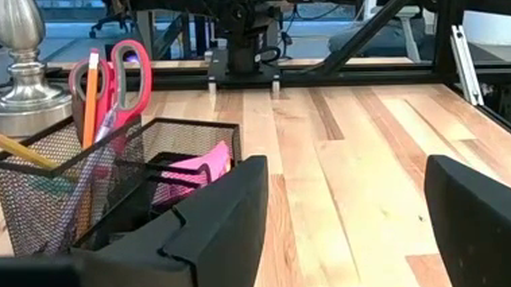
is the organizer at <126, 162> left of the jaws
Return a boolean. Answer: true
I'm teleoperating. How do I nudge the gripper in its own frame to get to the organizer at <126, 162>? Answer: left 0.165 m, down 0.116 m, forward 0.226 m
